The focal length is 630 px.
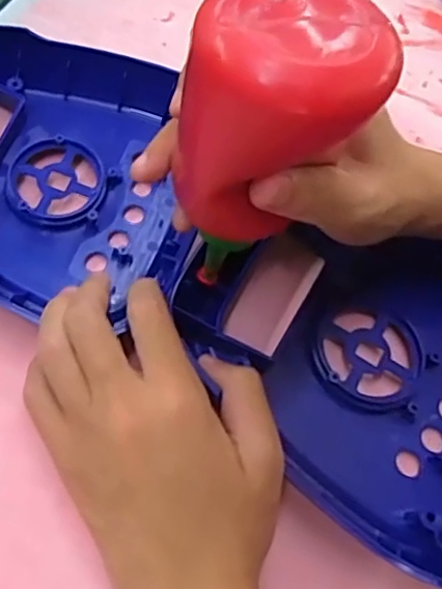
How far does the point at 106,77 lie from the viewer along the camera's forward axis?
372 millimetres

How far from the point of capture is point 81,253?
341 mm

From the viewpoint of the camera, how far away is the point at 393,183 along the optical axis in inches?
10.57

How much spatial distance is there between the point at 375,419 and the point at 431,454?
1.12 inches

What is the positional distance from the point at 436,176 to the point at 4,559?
0.252 m

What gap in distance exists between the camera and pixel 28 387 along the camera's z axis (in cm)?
28.0

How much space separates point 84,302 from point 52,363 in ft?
0.095

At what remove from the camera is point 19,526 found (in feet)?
0.961

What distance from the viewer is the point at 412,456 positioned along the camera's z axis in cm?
33.8

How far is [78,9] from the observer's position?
41.1 cm

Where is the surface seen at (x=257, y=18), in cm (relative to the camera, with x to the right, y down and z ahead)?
(1.2, -8.5, 18.7)

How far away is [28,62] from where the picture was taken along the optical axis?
1.182ft

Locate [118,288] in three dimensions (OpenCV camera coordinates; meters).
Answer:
(-0.056, -0.004, 0.342)

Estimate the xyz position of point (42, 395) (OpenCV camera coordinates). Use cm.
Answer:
(-7.8, 4.2, 27.4)

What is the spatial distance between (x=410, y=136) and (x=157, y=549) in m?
0.294

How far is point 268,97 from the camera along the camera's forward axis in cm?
18.3
